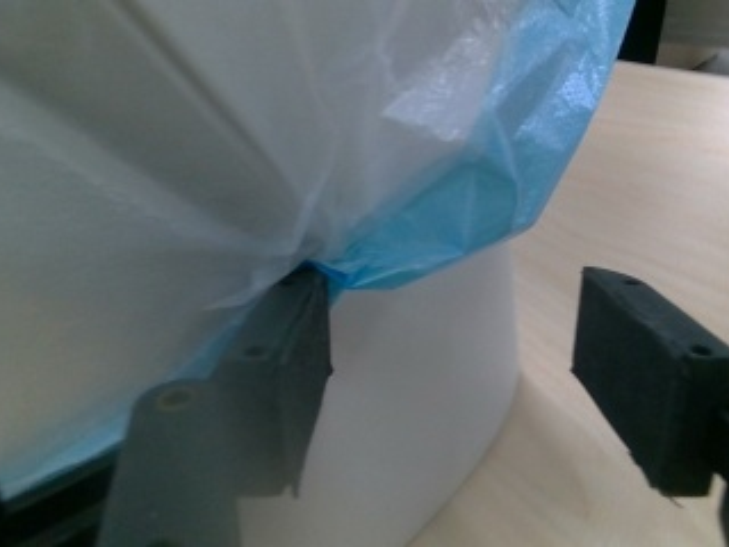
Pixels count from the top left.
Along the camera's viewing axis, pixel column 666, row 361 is 7.2 centimetres out.
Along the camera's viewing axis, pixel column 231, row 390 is 7.1 centimetres out.
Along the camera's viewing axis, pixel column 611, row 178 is 32.6 centimetres out.
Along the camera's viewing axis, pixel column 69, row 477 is 6.8 centimetres out.
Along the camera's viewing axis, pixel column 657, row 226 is 27.8 centimetres out.
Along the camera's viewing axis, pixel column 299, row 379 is 8.0 centimetres out.
